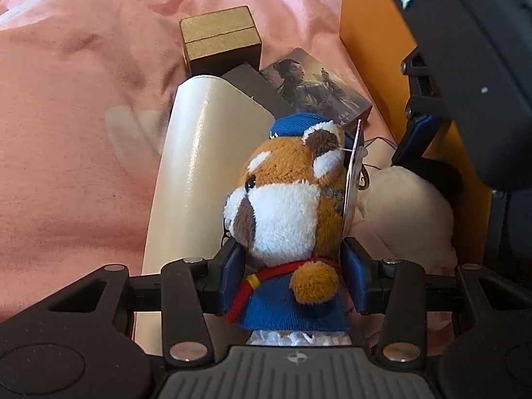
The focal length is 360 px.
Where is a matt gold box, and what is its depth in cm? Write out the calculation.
Location: (220, 37)
Edges: (183, 49), (260, 37)
Apparent size = sqrt((260 - 183)^2 + (49 - 37)^2) = 78 px
True size: about 6.0 cm
Distance from the camera = focal length * true size / apparent size = 360 * 6.0 / 78 = 27.7 cm
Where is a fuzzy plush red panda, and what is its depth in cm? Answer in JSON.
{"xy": [290, 204], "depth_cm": 13.2}
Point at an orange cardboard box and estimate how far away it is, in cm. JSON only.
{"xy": [373, 29], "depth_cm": 28.5}
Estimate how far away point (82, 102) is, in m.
0.194
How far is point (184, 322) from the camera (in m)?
0.070
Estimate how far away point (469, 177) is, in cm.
20.2
